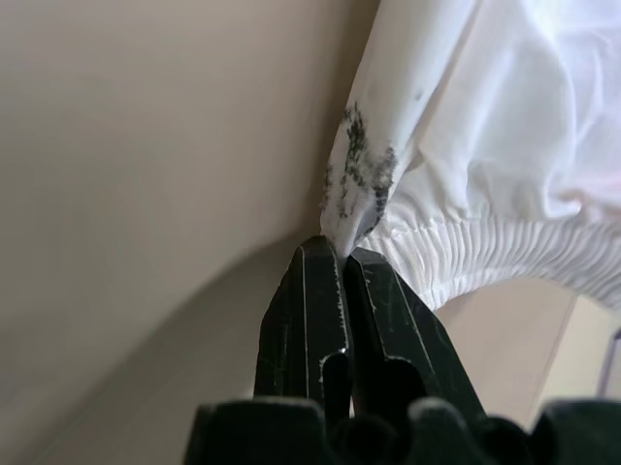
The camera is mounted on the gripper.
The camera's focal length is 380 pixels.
### How much distance separates the camera from pixel (51, 430)?
(a) 0.05 metres
(b) 0.02 metres
(c) 0.03 metres
(d) 0.08 metres
(d)

### I need to know which of the gathered elastic waistband at (486, 258) and pixel (356, 117) is farther from the camera.
(a) pixel (356, 117)
(b) the gathered elastic waistband at (486, 258)
(b)

### Give me the direct distance from pixel (254, 137) to the gathered elastic waistband at (486, 258).
(a) 0.08 metres
(b) 0.36 metres
(c) 0.17 metres
(a)

### Pixel (205, 277) — depth?
(a) 0.17 metres
(b) 0.09 metres
(c) 0.32 metres
(d) 0.05 metres
(b)

### Which of pixel (364, 131) or pixel (227, 283) is the shorter distance from the camera?
(a) pixel (227, 283)
(b) pixel (364, 131)
(b)

### At what distance from the camera does pixel (254, 137) appear?
(a) 0.05 metres
(b) 0.08 metres
(b)

### Does pixel (326, 202) lie beyond 0.04 metres of the camera?
(a) No
(b) Yes
(b)

